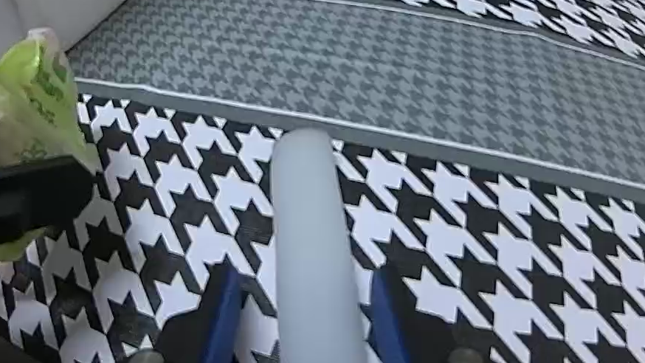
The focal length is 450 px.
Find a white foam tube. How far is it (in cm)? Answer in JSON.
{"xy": [322, 332], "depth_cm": 11.0}
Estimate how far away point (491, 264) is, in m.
0.134
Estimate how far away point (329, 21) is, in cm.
23.8
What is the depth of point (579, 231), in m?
0.140
